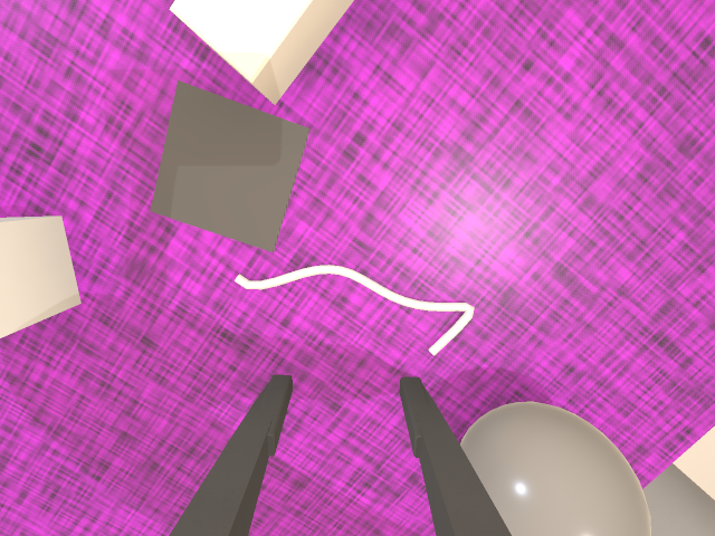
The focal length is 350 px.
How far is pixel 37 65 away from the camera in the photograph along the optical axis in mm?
133

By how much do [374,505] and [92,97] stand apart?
22.3 centimetres

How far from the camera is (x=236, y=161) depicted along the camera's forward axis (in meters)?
0.139

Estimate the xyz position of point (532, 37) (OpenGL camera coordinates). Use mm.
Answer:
(65, 86, -131)

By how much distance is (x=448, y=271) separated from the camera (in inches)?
5.99

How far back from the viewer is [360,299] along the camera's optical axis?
0.155 meters

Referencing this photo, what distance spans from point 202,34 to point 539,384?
0.623 ft

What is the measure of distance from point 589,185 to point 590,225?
1.6cm

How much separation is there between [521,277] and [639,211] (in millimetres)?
54

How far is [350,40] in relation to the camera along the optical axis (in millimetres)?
131

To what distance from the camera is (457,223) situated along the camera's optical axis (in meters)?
0.147

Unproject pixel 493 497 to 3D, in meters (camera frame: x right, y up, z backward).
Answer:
(0.046, -0.079, -0.120)

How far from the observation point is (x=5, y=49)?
13.2 centimetres

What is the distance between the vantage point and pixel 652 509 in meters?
0.265
